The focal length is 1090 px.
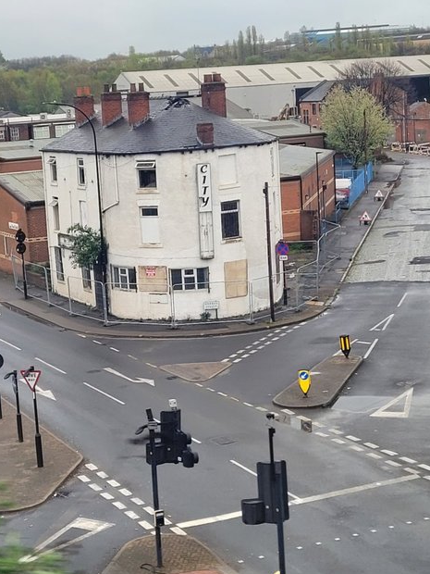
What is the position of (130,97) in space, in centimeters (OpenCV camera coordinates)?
(-367, -826, 4747)

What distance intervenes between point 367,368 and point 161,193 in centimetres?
1328

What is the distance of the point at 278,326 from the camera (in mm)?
44969

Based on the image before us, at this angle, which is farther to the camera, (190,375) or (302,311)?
(302,311)

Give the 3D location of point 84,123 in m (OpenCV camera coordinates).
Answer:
(-6.35, -7.95, 52.97)

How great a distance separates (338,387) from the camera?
34344mm

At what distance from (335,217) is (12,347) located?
121ft

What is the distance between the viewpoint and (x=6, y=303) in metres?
51.7

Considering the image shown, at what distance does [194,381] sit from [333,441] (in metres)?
8.51

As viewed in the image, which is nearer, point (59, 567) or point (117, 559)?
point (59, 567)

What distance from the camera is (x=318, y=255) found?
57.1 meters

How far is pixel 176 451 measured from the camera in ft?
68.8

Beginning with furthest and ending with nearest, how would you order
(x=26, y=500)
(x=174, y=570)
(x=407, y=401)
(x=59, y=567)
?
1. (x=407, y=401)
2. (x=26, y=500)
3. (x=174, y=570)
4. (x=59, y=567)

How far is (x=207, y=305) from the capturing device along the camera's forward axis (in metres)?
46.2

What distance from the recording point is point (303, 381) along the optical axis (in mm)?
33031

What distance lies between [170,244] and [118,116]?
26.0ft

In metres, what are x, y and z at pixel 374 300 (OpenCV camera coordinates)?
(7.25, 0.61, 49.56)

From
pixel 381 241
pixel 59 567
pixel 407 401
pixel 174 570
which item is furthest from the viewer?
pixel 381 241

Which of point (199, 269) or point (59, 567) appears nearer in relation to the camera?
point (59, 567)

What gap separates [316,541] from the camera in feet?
71.6

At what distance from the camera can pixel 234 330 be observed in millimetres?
44500

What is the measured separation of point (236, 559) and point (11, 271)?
1597 inches

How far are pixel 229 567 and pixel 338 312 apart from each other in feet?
90.3
